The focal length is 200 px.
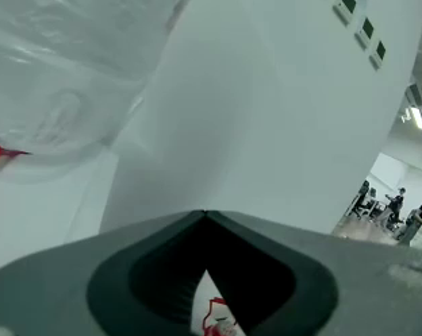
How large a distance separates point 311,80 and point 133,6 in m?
0.486

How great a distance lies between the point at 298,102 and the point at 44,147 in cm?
51.9

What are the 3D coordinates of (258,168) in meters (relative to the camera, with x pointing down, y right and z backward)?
(0.002, 0.124, -0.534)

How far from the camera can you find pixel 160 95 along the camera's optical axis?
35.9 centimetres

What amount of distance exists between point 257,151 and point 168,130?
0.231m

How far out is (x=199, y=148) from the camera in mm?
446

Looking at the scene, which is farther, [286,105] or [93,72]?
[286,105]

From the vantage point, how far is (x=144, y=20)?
131 millimetres

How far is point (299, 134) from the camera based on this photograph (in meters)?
0.531

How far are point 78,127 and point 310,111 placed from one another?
0.532 metres

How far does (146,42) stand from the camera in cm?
15.6

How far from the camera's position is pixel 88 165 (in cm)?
26.7

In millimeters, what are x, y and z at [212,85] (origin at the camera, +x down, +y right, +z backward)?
(-164, 5, -385)

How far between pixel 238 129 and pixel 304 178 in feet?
1.037

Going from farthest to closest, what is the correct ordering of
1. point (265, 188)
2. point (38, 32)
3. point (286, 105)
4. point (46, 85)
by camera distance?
point (265, 188), point (286, 105), point (46, 85), point (38, 32)

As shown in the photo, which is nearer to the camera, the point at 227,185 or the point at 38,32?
the point at 38,32

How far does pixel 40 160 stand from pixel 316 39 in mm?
593

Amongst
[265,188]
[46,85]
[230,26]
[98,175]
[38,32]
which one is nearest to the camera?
[38,32]

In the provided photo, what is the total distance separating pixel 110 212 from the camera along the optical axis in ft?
1.480

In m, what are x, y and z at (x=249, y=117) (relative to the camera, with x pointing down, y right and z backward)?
(-0.114, 0.089, -0.450)

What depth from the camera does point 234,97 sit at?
0.414m

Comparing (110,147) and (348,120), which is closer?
(110,147)

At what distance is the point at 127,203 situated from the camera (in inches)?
17.85
